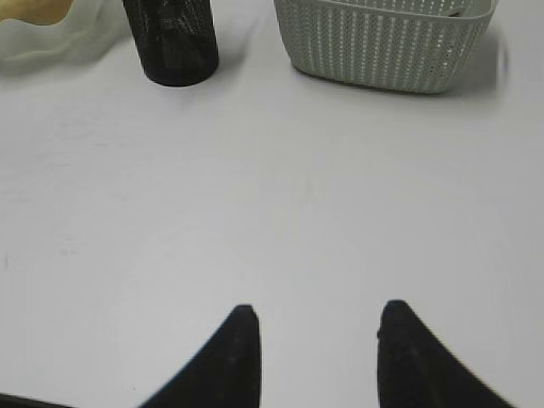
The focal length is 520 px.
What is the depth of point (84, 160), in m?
0.442
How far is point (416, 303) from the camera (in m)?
0.370
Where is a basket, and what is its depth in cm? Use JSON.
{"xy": [397, 45], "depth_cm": 46.1}
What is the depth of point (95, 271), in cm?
37.9
